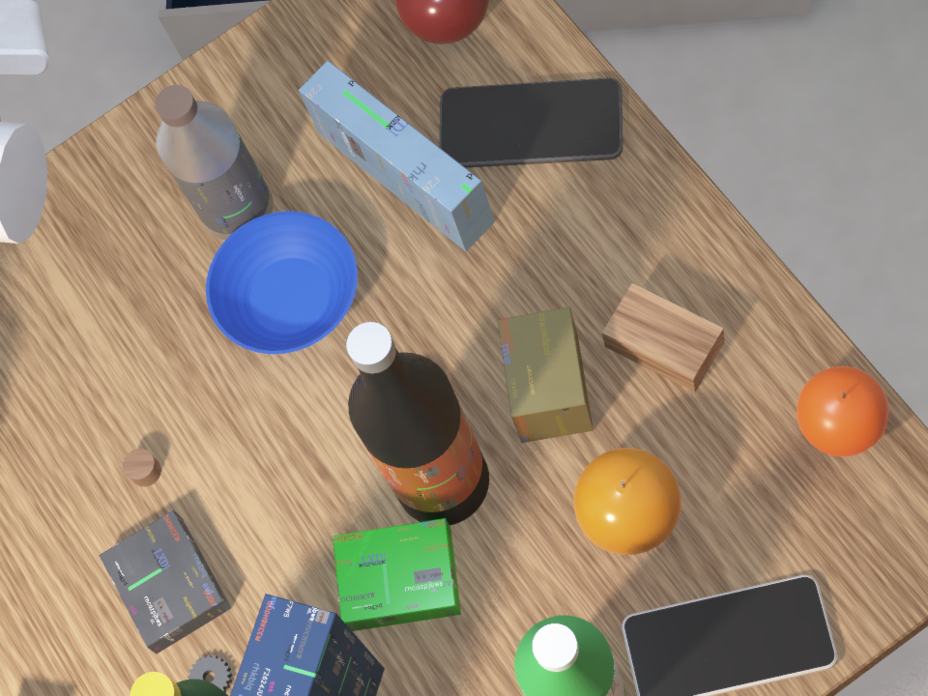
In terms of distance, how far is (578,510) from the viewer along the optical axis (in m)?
1.505

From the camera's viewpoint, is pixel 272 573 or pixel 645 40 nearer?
pixel 272 573

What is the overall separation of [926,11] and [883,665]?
0.896 metres

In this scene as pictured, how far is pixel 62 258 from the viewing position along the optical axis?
171.3 centimetres

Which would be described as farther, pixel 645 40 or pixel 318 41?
pixel 645 40

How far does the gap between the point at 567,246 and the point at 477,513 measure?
0.239 metres

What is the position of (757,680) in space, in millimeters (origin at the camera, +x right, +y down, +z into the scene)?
(219, 248, 1484)

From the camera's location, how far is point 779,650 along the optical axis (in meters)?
1.489

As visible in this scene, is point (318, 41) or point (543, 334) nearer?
point (543, 334)

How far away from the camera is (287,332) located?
165.1 cm

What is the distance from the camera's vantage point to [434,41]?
5.578 feet

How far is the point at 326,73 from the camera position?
164.7 centimetres

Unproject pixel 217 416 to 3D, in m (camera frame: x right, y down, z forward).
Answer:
(-0.203, 0.056, 1.637)

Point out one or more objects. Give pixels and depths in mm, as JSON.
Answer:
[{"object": "block", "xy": [663, 337], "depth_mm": 1570}, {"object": "box", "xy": [397, 156], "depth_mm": 1609}]

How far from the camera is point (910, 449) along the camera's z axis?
60.57 inches

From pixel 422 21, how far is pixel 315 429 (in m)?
0.358

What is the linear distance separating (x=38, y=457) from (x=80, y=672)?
18.8 centimetres

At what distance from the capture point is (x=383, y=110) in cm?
162.6
